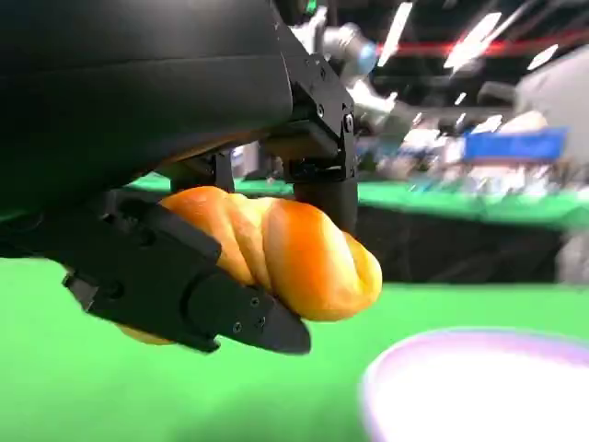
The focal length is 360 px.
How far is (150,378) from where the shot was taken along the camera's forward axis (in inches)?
9.33

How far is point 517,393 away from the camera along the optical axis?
215mm

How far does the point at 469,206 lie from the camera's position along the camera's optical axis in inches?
33.07

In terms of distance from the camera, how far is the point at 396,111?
58.13 inches

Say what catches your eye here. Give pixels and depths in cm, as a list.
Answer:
- bread [284,253]: 11.5 cm

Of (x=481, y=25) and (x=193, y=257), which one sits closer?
(x=193, y=257)

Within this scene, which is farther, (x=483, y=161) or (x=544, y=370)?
(x=483, y=161)

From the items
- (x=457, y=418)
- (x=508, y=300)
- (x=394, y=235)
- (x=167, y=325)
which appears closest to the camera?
(x=167, y=325)

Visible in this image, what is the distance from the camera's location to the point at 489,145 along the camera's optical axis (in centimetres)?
94.5

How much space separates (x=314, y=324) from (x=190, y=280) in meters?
0.254

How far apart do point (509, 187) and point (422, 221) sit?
24.6 cm

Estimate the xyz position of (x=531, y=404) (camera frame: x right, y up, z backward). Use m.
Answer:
(0.134, -0.106, -0.206)

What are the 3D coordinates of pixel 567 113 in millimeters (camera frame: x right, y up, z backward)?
(885, 361, -1184)

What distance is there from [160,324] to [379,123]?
5.057 ft

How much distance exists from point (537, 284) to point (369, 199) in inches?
17.34

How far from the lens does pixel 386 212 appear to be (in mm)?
871

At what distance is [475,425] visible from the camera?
18.7 centimetres

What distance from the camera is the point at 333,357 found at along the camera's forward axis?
0.268 m
